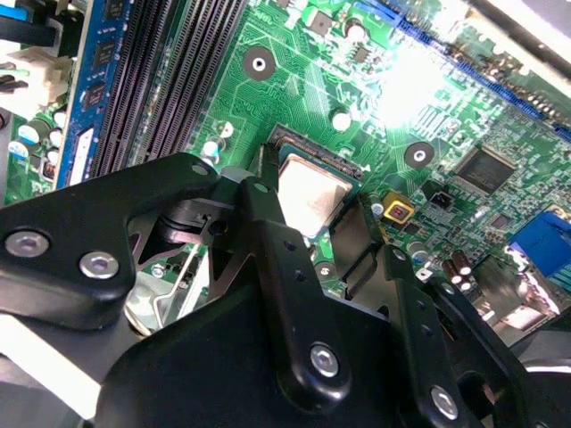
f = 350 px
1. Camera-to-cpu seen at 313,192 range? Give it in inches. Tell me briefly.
6.0 inches.
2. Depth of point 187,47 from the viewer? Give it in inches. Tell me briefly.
Maybe 4.9 inches.
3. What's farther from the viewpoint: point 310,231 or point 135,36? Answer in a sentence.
That would be point 310,231.
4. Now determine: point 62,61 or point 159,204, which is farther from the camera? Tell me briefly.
point 62,61
